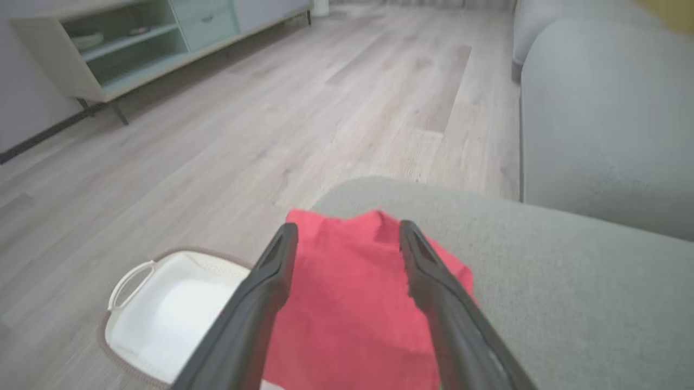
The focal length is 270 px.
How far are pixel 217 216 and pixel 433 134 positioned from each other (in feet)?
2.97

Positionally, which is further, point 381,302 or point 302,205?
point 302,205

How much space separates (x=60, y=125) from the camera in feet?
4.62

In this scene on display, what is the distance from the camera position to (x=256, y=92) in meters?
1.54

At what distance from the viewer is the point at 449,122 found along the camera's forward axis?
119.6 centimetres

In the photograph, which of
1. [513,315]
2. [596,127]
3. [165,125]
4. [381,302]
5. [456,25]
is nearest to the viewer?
[381,302]

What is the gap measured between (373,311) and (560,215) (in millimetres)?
297

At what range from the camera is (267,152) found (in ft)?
3.63

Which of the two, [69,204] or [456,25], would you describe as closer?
[69,204]

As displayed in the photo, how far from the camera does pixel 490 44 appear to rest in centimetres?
193.9

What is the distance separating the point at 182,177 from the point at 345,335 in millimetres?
1081

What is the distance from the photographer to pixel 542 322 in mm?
224

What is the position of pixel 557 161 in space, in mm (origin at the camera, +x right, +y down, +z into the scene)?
(459, -97, 562)

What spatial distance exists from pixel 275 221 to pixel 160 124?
3.367 feet

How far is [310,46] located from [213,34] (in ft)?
2.37

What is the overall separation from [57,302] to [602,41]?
1.79 m

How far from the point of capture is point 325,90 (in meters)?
1.50

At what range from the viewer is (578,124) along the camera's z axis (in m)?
0.55

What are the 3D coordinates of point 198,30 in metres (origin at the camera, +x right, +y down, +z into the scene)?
(-0.915, -1.089, 1.589)

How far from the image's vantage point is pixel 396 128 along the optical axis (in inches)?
46.24

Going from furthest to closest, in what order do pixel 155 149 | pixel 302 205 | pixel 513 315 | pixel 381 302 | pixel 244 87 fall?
pixel 244 87 → pixel 155 149 → pixel 302 205 → pixel 513 315 → pixel 381 302

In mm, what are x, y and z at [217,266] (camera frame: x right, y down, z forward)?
(-291, 138, 595)

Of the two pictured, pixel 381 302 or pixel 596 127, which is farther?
pixel 596 127
